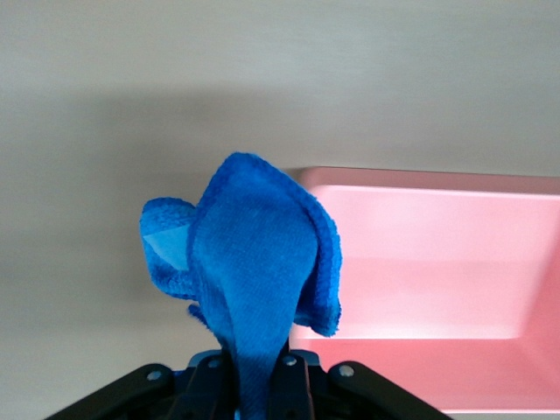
Do you see a rag anywhere? (Y/N) Answer: Y.
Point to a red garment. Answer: I don't see any red garment in this image.
